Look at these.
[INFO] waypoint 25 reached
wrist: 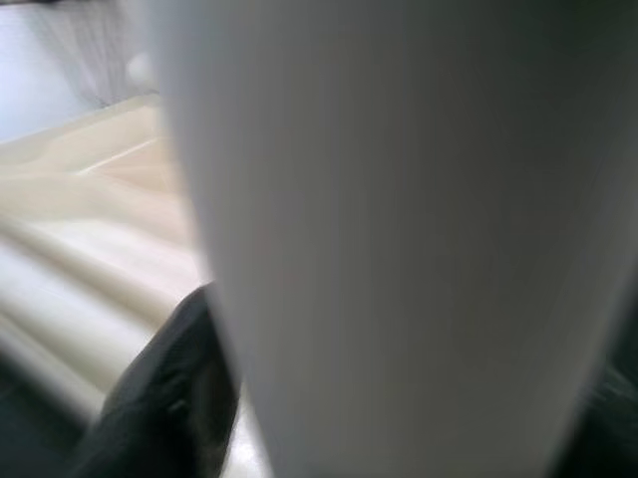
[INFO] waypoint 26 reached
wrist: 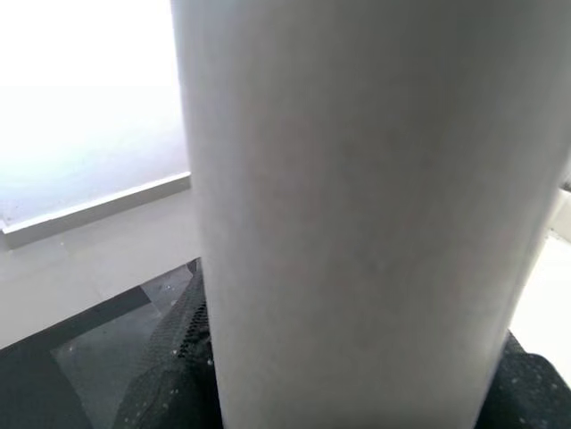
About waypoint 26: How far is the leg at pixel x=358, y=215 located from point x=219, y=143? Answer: approximately 0.020 m
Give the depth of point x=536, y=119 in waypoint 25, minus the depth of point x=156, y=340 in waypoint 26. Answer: -0.021 m
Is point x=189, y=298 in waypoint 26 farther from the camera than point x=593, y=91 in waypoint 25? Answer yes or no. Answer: yes
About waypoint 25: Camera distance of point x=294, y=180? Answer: approximately 0.055 m
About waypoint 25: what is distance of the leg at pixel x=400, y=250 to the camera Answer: approximately 0.050 m
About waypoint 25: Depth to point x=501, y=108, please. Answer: approximately 0.043 m
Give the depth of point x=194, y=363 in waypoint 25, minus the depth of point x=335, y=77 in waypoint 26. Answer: 0.028 m
